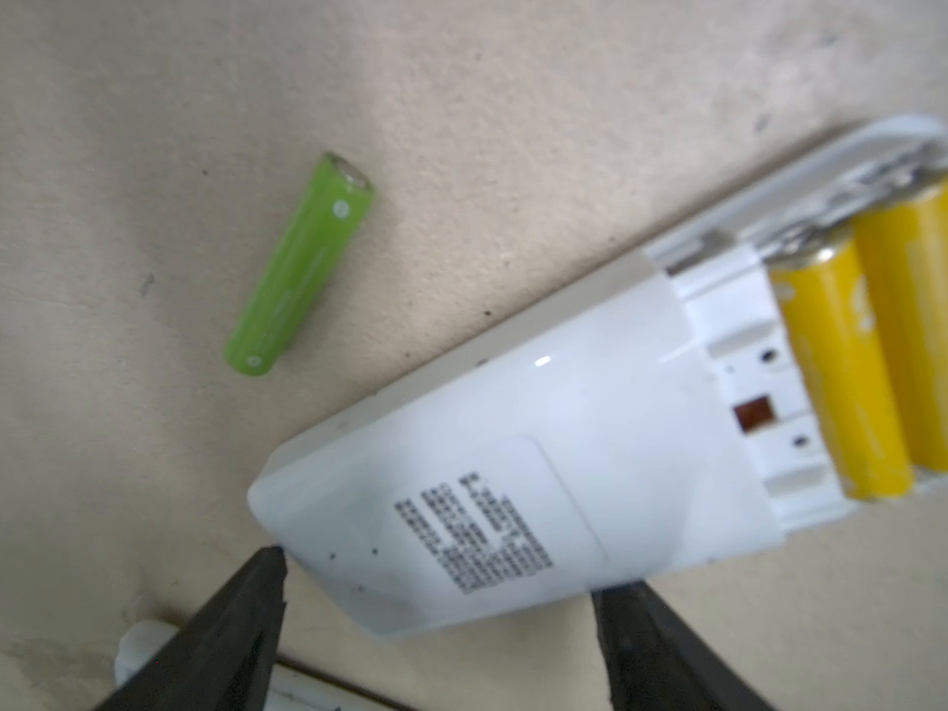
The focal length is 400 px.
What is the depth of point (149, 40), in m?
0.069
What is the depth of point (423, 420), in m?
0.067
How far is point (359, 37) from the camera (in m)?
0.063
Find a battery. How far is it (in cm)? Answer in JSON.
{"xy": [818, 279], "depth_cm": 5.1}
